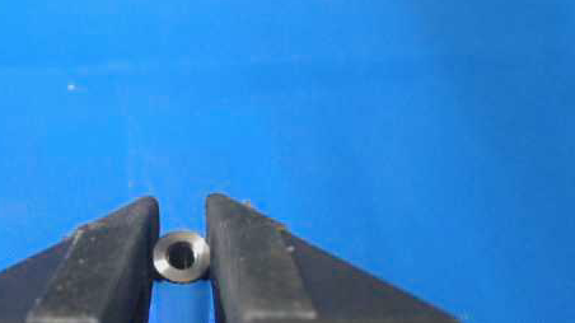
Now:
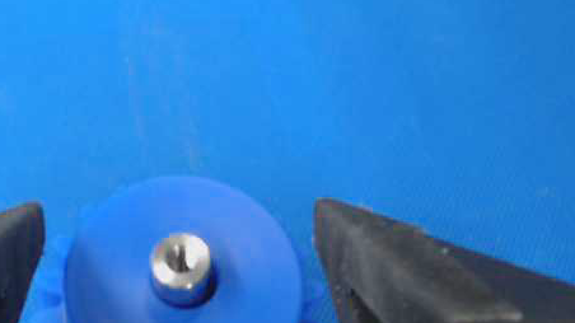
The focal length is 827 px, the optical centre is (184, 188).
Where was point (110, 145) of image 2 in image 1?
hidden
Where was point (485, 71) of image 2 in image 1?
[427, 212]
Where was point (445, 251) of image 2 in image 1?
on the gripper
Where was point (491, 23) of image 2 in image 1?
[437, 168]
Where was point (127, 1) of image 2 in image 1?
[132, 134]
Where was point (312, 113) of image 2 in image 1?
hidden
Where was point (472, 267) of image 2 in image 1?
on the gripper
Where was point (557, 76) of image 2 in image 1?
[488, 219]
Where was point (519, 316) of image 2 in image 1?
on the gripper
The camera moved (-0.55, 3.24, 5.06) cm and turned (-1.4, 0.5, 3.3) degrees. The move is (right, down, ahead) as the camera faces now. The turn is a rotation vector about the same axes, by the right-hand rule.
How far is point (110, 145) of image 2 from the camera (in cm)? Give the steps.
Match in image 1: hidden, so can't triangulate
Depth by eye ≈ 23.4 cm
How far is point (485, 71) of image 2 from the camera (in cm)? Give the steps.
Match in image 1: (427, 212)
Lens distortion: small
With the camera's turn undone = (427, 212) rotated by (1.4, -0.5, -3.3) degrees = (420, 178)
Parallax in y = 178 - 71 = 107 px
Pixels from centre = 178 - 188 = -10 px
Depth = (focal length * move down - pixels from centre * move ahead) / parallax = (827 * 3.24 - (-10) * 5.06) / 107 = (2679.48 - (-50.6)) / 107 = 2730.08 / 107 = 25.5 cm
